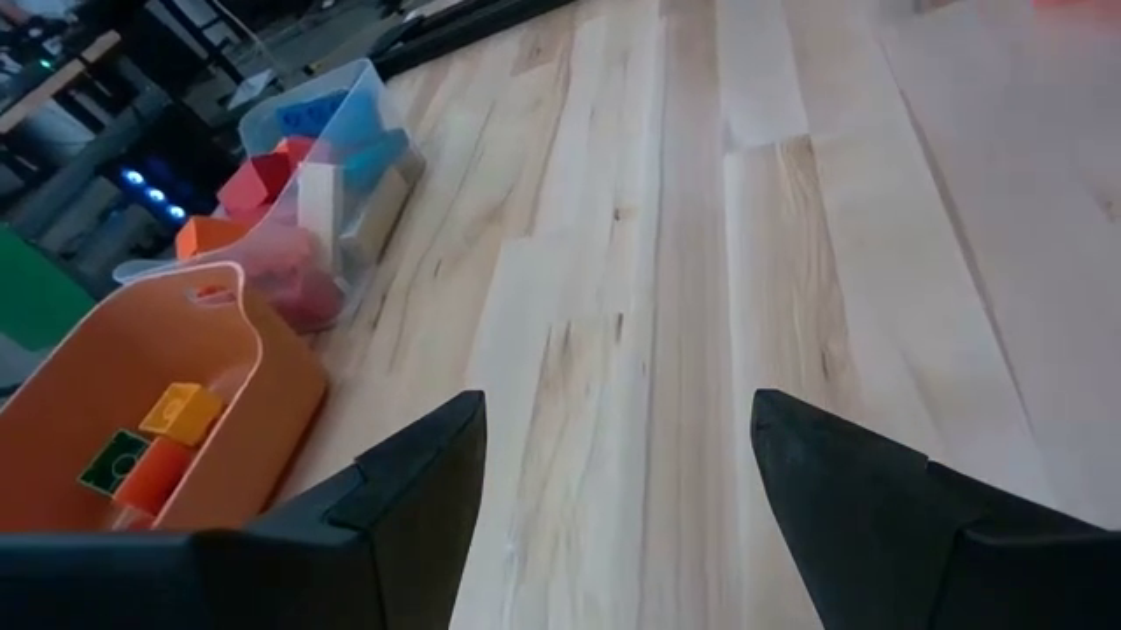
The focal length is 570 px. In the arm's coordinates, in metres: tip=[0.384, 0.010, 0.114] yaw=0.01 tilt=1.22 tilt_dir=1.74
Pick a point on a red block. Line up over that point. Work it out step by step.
Red block: at (251, 191)
Where the gripper would land: (734, 609)
Gap right in the picture: about -0.263 m
Gap up in the picture: about 0.296 m
Picture right, in the arm's axes = (cos(yaw), sin(yaw)) = (cos(0.01), sin(0.01)) = (1.000, 0.010)
Picture up, in the arm's axes = (-sin(yaw), cos(yaw)) = (-0.010, 1.000)
Move = gap right * picture right + gap up * picture up = -0.263 * (1.000, 0.010) + 0.296 * (-0.010, 1.000) = (-0.266, 0.293) m
Target = tip + move = (0.384, 0.010) + (-0.266, 0.293) = (0.118, 0.303) m
Length of the move = sqrt((-0.266)^2 + 0.293^2) = 0.396 m
Lined up to begin with (within 0.02 m)? 0.396 >= 0.02, so no
